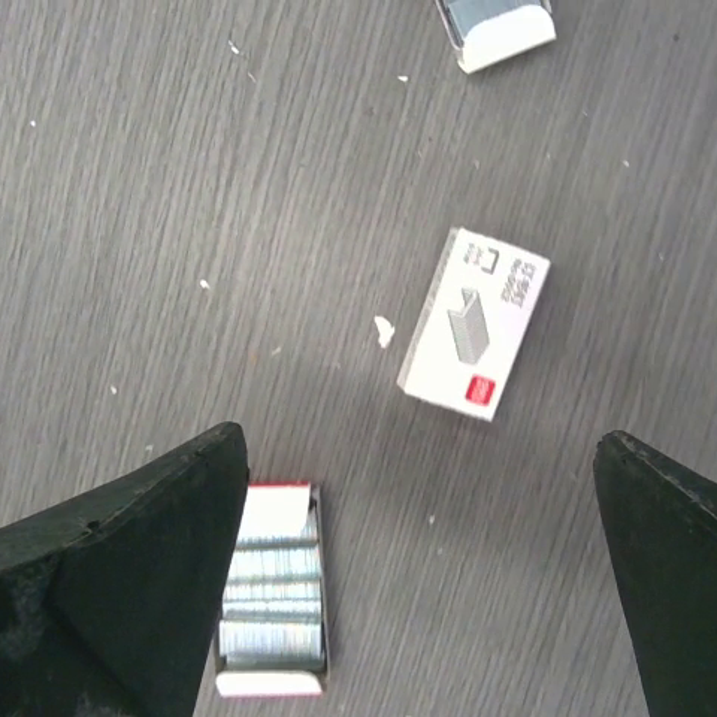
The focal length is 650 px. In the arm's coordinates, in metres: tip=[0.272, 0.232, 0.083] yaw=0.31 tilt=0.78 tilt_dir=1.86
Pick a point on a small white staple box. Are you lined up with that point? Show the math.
Small white staple box: at (489, 275)
Where the gripper would land if lowered vertically: (416, 399)
Offset right in the image ≈ 0.023 m
Offset up in the image ≈ 0.041 m
Image right, in the arm's axes = (cos(yaw), sin(yaw)) = (cos(0.31), sin(0.31)) = (0.952, 0.305)
Image up, in the arm's axes = (-sin(yaw), cos(yaw)) = (-0.305, 0.952)
Move = offset right × image right + offset up × image up = 0.023 × (0.952, 0.305) + 0.041 × (-0.305, 0.952) = (0.009, 0.046) m
New position = tip + move = (0.272, 0.232) + (0.009, 0.046) = (0.281, 0.278) m
Length of the move = √(0.009² + 0.046²) = 0.047 m
Lined up (within 0.02 m)? 0.047 ≥ 0.02, so no
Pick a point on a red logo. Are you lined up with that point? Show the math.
Red logo: at (480, 389)
Where the gripper would land if lowered vertically: (416, 399)
Offset right in the image ≈ 0.020 m
Offset up in the image ≈ 0.006 m
Image right, in the arm's axes = (cos(yaw), sin(yaw)) = (cos(0.31), sin(0.31)) = (0.952, 0.305)
Image up, in the arm's axes = (-sin(yaw), cos(yaw)) = (-0.305, 0.952)
Move = offset right × image right + offset up × image up = 0.020 × (0.952, 0.305) + 0.006 × (-0.305, 0.952) = (0.017, 0.012) m
New position = tip + move = (0.272, 0.232) + (0.017, 0.012) = (0.289, 0.244) m
Length of the move = √(0.017² + 0.012²) = 0.021 m
Lined up (within 0.02 m)? 0.021 ≥ 0.02, so no
